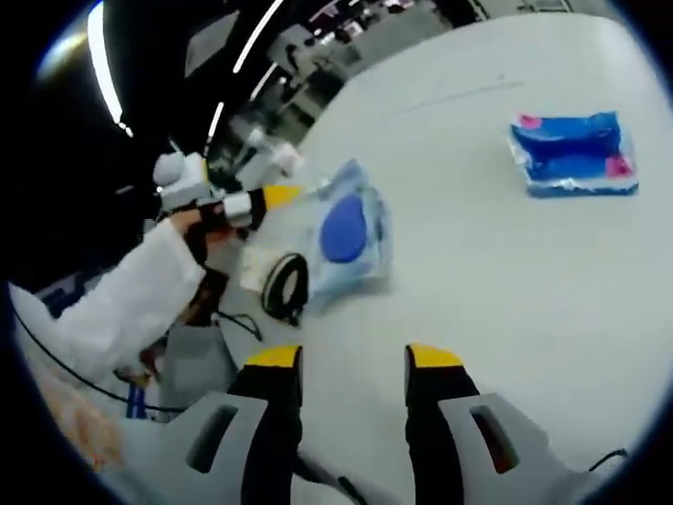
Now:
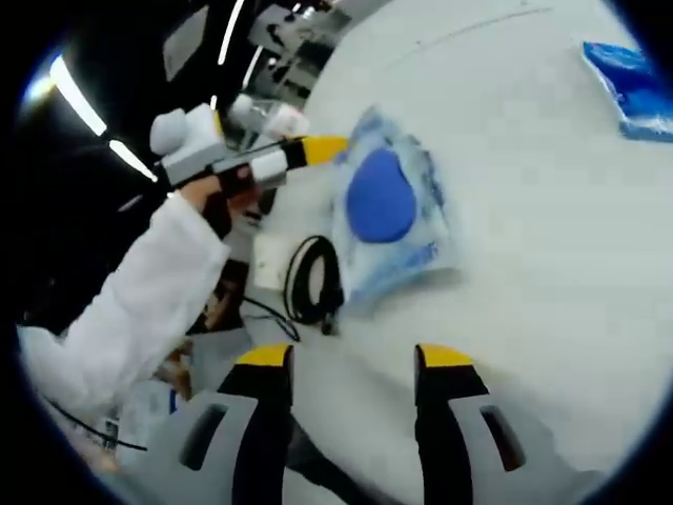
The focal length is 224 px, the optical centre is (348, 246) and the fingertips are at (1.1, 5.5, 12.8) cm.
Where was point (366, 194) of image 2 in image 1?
[336, 225]
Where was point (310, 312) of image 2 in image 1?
[280, 310]
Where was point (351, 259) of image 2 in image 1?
[318, 272]
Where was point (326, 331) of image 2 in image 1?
[293, 324]
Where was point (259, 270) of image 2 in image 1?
[244, 274]
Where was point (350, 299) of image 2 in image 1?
[311, 300]
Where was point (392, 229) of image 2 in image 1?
[349, 253]
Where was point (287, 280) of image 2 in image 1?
[266, 285]
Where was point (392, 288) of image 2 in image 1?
[340, 294]
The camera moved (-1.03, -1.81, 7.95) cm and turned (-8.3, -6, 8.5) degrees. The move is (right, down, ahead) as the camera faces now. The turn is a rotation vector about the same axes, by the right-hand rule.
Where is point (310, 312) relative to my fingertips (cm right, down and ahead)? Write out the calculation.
Match in image 1: (280, 310)
Lens distortion: small
With the camera's turn undone = (280, 310) rotated by (8.3, 6, -8.5) degrees = (314, 282)
Shift in y = 282 - 312 = -30 px
Pixels from centre = 282 - 246 = 36 px
Depth = (focal length * move down - pixels from centre * move ahead) / shift = (224 * (-1.81) - 36 * 7.95) / (-30) = (-405.44 - 286.2) / (-30) = -691.64 / (-30) = 23.1 cm
Right of the camera ~ -4.0 cm
Down from the camera ~ 7.1 cm
Offset = (right, down, depth) - fingertips = (-4.0, 7.1, 23.1) - (1.1, 5.5, 12.8) = (-5.1, 1.6, 10.3) cm
Between the fingers? no
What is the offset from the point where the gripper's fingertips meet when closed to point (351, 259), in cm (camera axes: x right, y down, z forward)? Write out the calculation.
Match in image 1: (318, 272)
Lens distortion: small
With the camera's turn undone = (318, 272) rotated by (8.3, 6, -8.5) degrees = (343, 242)
Shift in y = 242 - 259 = -17 px
Pixels from centre = 242 - 246 = -4 px
Depth = (focal length * move down - pixels from centre * move ahead) / shift = (224 * (-1.81) - (-4) * 7.95) / (-17) = (-405.44 - (-31.8)) / (-17) = -373.64 / (-17) = 22.0 cm
Right of the camera = (x - centre x) * depth / focal length = (351 - 348) * 22.0 / 224 = 0.3 cm
Down from the camera = (y - centre y) * depth / focal length = (259 - 246) * 22.0 / 224 = 1.3 cm
Offset = (right, down, depth) - fingertips = (0.3, 1.3, 22.0) - (1.1, 5.5, 12.8) = (-0.8, -4.2, 9.2) cm
Between the fingers? no
